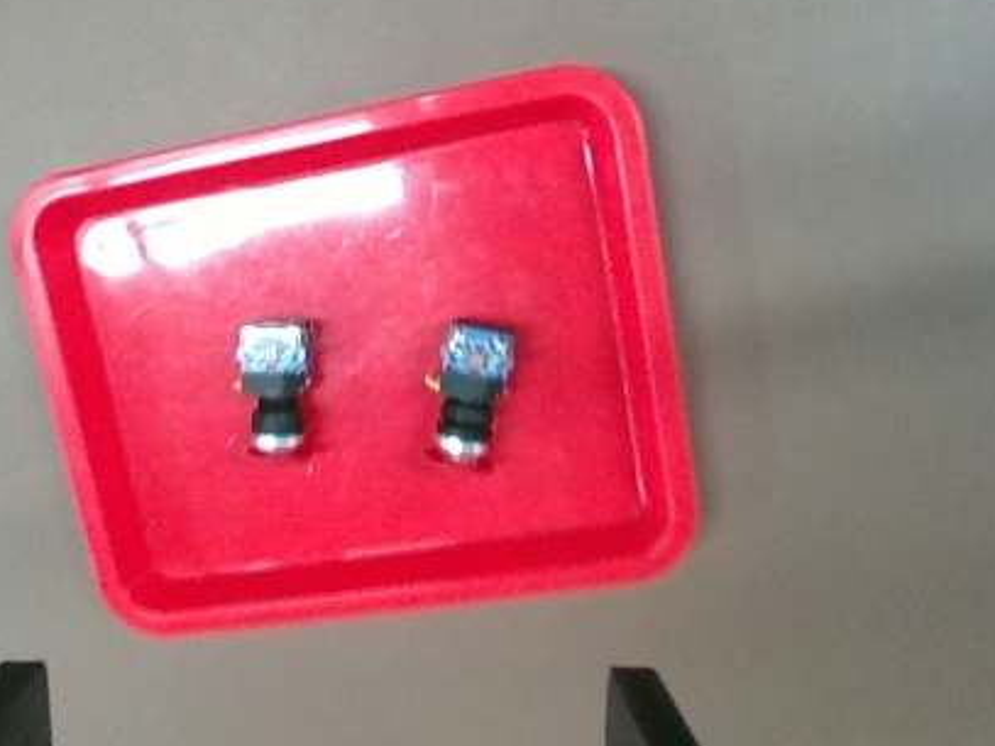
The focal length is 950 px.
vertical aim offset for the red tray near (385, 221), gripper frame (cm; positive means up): +10.8
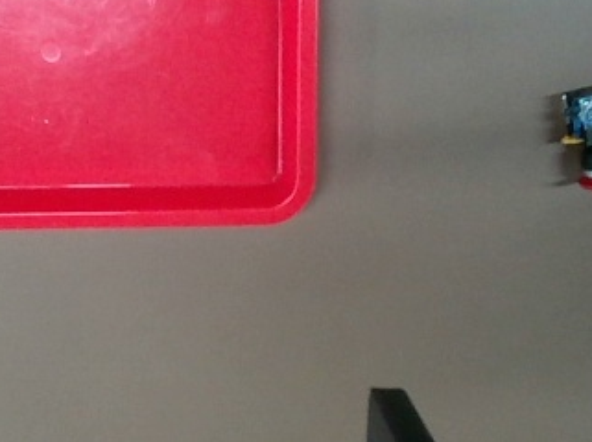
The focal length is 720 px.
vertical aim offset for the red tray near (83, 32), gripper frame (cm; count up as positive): +12.5
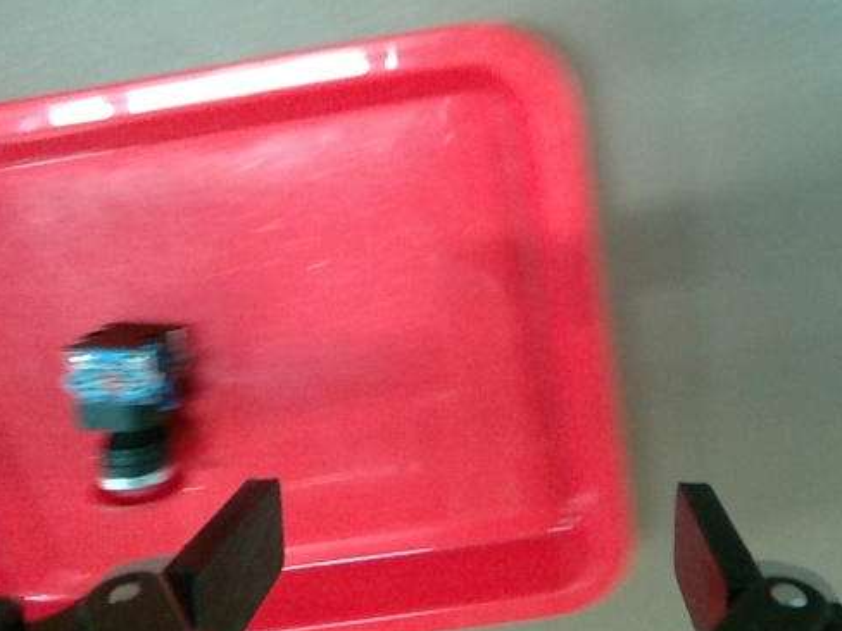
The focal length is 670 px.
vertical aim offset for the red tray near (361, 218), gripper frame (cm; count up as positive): +7.3
